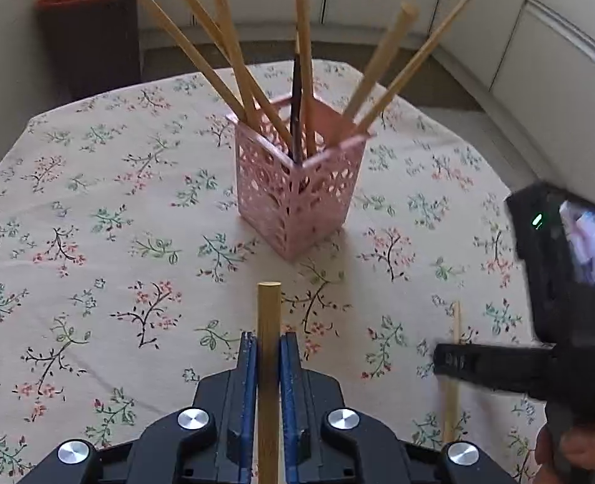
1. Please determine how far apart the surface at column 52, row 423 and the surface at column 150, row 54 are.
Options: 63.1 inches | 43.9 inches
43.9 inches
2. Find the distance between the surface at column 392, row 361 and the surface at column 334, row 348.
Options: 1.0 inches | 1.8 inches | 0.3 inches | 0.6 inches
1.8 inches
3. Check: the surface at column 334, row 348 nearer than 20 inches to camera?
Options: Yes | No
Yes
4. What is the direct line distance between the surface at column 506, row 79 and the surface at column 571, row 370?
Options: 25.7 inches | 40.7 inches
40.7 inches
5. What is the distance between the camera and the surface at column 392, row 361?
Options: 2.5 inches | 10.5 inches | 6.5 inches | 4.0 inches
10.5 inches
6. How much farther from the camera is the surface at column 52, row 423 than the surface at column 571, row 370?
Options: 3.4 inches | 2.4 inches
3.4 inches
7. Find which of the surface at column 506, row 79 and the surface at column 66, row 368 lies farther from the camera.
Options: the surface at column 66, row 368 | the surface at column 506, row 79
the surface at column 506, row 79
